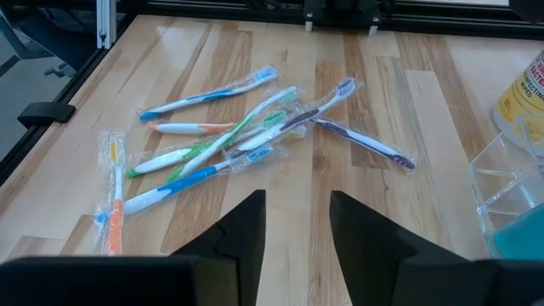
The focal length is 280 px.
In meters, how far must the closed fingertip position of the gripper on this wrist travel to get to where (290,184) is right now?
0.180

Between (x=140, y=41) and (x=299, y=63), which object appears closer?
(x=299, y=63)

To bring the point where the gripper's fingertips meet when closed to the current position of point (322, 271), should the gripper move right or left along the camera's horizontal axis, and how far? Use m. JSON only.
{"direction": "right", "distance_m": 0.034}

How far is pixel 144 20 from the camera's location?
48.0cm

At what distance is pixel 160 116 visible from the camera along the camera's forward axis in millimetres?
343

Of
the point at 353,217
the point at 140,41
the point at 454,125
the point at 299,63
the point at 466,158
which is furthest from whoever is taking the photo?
the point at 140,41

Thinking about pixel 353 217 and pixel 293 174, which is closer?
pixel 353 217

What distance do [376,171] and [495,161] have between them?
13.7 centimetres

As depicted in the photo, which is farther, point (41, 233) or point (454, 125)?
point (454, 125)

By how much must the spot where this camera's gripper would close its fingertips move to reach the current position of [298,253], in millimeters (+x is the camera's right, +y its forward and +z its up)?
(14, 137, -71)

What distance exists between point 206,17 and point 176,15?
0.056 m

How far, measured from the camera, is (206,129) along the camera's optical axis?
12.75 inches

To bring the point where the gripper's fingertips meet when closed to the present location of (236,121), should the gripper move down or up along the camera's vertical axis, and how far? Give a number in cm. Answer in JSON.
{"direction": "up", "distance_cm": 5.9}

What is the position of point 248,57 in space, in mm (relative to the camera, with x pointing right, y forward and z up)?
(-35, 419, 146)

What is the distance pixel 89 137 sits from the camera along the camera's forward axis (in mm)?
323

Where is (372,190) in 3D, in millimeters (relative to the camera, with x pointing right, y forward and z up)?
(105, 285, -38)

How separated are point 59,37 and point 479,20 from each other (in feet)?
4.106

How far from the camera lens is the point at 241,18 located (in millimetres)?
478

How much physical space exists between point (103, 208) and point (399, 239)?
28.5cm

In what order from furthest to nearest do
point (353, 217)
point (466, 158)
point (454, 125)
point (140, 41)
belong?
point (140, 41) > point (454, 125) > point (466, 158) > point (353, 217)

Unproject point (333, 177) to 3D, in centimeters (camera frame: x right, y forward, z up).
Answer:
(6.6, 29.5, -2.5)

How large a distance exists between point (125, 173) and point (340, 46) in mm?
359

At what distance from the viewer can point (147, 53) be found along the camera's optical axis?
424mm

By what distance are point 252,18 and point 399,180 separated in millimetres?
362

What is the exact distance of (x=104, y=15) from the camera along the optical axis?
421 mm

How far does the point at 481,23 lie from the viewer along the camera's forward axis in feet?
1.497

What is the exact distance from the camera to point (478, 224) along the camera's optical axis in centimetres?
26.4
